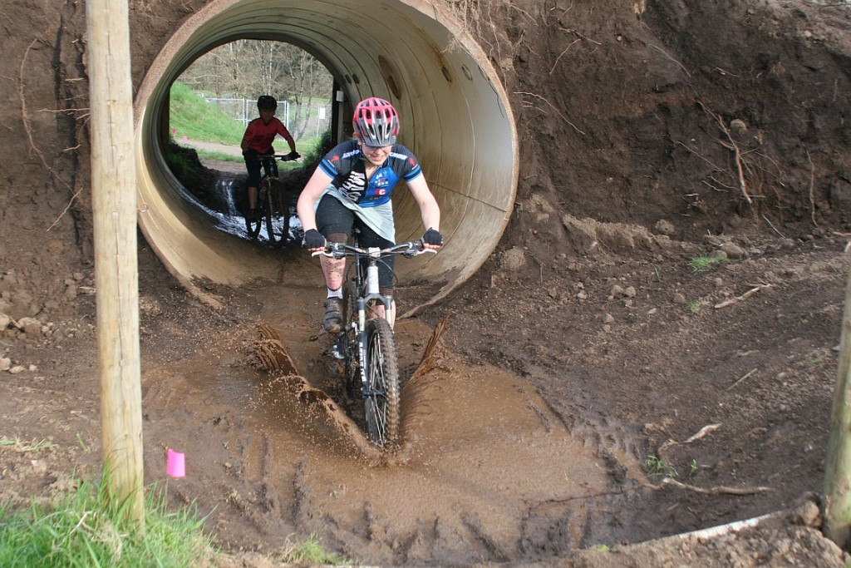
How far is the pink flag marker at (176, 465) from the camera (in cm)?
304.1
